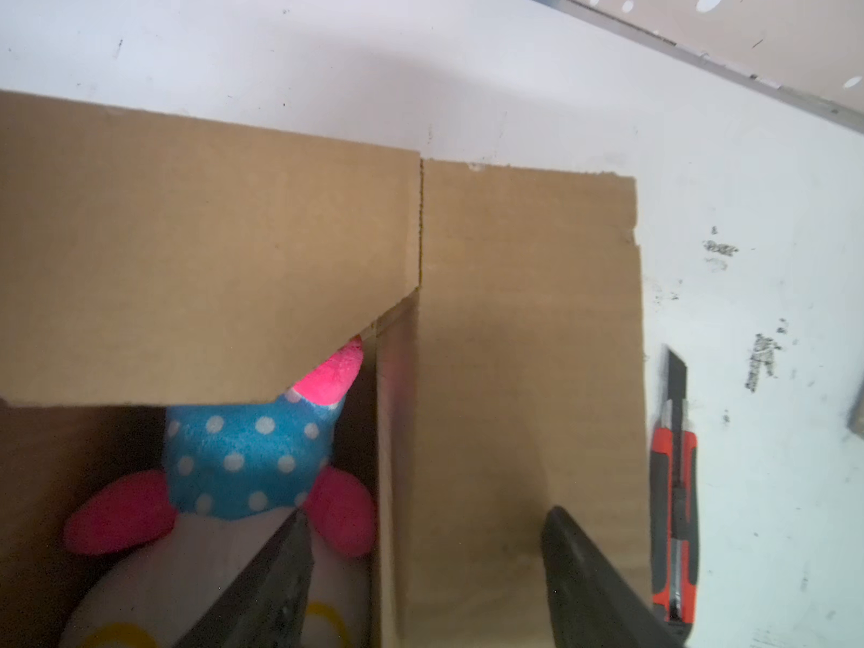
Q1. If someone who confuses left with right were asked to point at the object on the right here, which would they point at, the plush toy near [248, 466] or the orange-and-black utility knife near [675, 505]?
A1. the plush toy

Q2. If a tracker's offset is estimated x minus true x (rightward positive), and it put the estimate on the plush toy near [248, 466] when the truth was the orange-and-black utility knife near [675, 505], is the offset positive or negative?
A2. negative

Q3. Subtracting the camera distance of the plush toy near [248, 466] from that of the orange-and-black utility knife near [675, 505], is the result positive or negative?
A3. positive

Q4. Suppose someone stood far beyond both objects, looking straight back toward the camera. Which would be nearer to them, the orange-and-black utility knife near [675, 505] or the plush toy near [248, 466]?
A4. the orange-and-black utility knife

